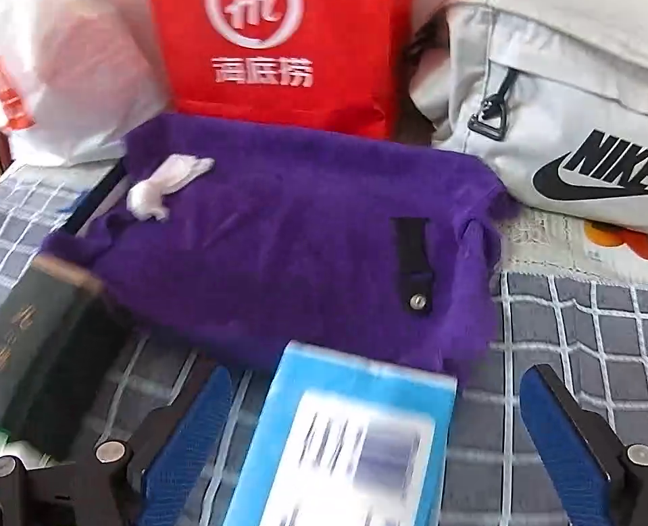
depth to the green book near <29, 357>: 204 mm
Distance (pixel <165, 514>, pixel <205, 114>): 397 mm
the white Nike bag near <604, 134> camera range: 266 mm
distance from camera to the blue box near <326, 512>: 156 mm
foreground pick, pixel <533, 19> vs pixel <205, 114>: pixel <533, 19>
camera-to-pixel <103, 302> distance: 249 mm
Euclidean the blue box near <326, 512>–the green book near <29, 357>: 194 mm
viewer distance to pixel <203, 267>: 314 mm
